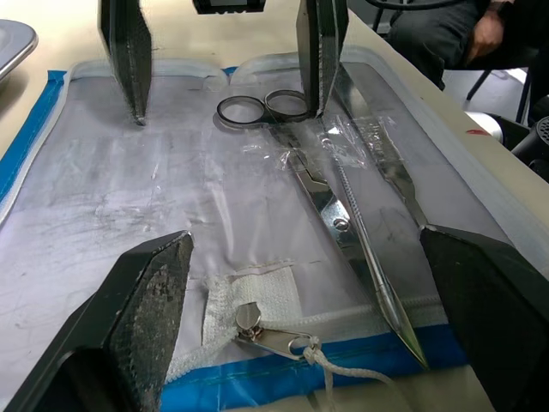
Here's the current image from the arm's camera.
How far does the camera sit from the spot at pixel (x=357, y=74)?
A: 69 centimetres B: 9 centimetres C: 18 centimetres D: 36 centimetres
C
Can you estimate how far the spot at pixel (x=413, y=384) is from the spot at pixel (x=357, y=74)?
A: 9 centimetres B: 45 centimetres C: 26 centimetres D: 15 centimetres
D
Estimate the camera's range to the spot at pixel (x=177, y=138).
A: 2 centimetres B: 7 centimetres C: 4 centimetres D: 14 centimetres
D
Report the depth value at the spot at pixel (x=129, y=326). No need to be exact.
6 centimetres
How far back from the lens is the spot at pixel (x=257, y=351)?
A: 19 centimetres B: 91 centimetres C: 41 centimetres D: 9 centimetres
D
Distance of the spot at pixel (x=419, y=271) from the lens?
A: 6 centimetres B: 10 centimetres
B
the depth at the spot at pixel (x=413, y=384)?
A: 16 centimetres B: 8 centimetres
B
Need depth of the spot at pixel (x=362, y=328) from the camera.
A: 9 centimetres B: 19 centimetres
A
